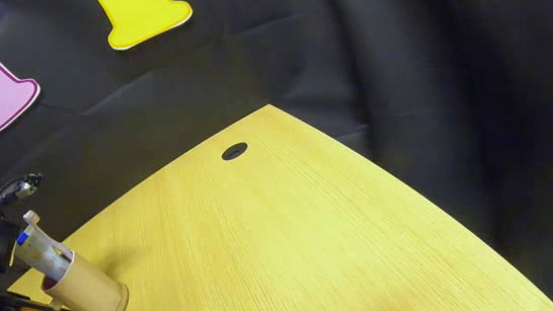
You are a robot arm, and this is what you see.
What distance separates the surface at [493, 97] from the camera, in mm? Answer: It's about 449 millimetres away.
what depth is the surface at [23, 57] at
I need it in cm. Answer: 43.4 centimetres, roughly.
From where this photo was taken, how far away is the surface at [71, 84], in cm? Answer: The depth is 51.2 centimetres.
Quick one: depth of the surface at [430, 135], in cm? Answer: I'd say 58.3 centimetres.
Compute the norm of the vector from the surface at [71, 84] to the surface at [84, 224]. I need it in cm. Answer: Close to 37.6 centimetres.
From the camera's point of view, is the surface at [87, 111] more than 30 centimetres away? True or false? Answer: True
